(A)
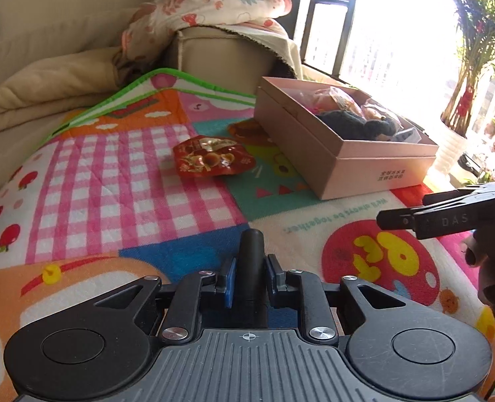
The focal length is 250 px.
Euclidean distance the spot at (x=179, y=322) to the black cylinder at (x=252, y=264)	7.3 centimetres
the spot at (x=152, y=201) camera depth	21.0 centimetres
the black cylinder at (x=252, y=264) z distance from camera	13.4 centimetres
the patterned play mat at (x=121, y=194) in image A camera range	20.9 centimetres
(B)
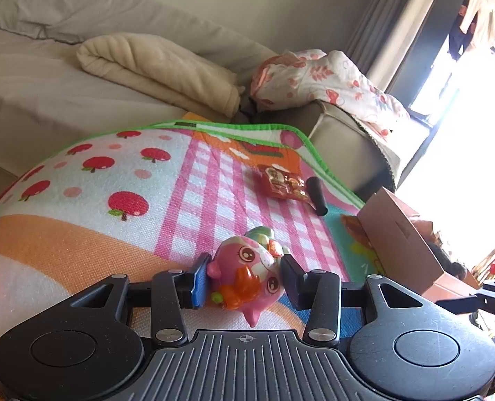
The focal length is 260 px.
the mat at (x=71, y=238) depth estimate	12.8 centimetres
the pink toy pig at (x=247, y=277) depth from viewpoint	11.9 centimetres
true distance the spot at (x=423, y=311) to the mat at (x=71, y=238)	17.4 centimetres
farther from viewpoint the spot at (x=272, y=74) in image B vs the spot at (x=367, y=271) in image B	the spot at (x=272, y=74) in image B
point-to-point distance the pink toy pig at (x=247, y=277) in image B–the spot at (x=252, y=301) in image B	1.5 centimetres
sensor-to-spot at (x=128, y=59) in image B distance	50.5 centimetres
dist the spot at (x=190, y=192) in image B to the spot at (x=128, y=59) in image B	49.6 centimetres
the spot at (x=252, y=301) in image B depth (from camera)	12.2 centimetres
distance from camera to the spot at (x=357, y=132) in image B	46.5 centimetres
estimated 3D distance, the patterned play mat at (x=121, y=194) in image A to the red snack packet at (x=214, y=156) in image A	9.8 centimetres
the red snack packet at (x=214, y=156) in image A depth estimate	24.4 centimetres
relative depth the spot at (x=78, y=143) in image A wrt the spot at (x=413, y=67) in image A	-142.8 centimetres
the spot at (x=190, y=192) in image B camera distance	22.2 centimetres
